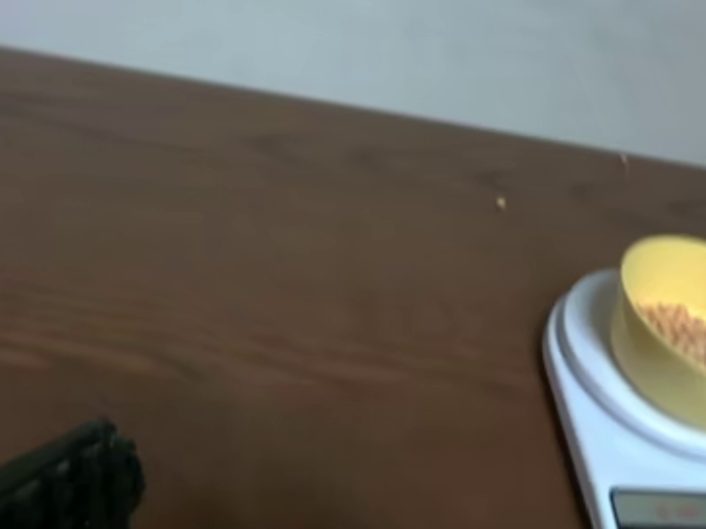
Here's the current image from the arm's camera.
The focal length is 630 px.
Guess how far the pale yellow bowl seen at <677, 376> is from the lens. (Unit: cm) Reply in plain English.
The pale yellow bowl seen at <677, 376> lies at roughly 28.1 cm from the camera.

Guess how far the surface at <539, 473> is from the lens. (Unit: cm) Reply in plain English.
The surface at <539, 473> lies at roughly 31.2 cm from the camera.

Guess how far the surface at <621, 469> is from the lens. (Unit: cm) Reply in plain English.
The surface at <621, 469> lies at roughly 29.3 cm from the camera.

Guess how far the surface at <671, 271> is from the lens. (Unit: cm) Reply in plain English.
The surface at <671, 271> lies at roughly 35.7 cm from the camera.

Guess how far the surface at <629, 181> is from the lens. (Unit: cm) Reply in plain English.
The surface at <629, 181> lies at roughly 59.4 cm from the camera.

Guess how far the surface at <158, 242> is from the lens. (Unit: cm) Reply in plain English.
The surface at <158, 242> lies at roughly 40.8 cm from the camera.

